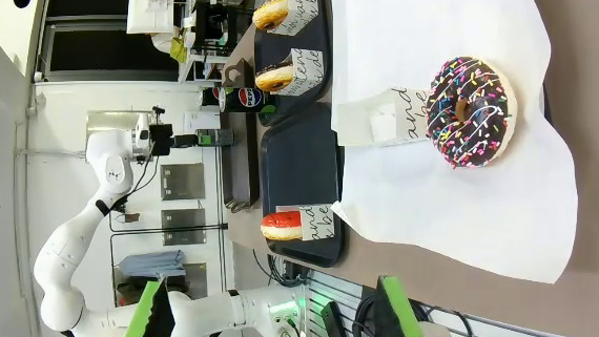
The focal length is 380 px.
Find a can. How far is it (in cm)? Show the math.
Pixel: (233, 99)
Edges: (218, 99), (275, 101)
Size in the image = sqrt((275 - 218)^2 + (101 - 99)^2) = 57 px
Actual size ≈ 12.1 cm
Distance from the camera = focal length * actual size / size in the image = 380 * 12.1 / 57 = 80.7 cm
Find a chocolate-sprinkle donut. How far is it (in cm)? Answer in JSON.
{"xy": [471, 103], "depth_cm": 26.5}
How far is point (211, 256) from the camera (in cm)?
434.2
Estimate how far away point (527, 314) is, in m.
0.258
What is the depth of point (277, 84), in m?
0.606
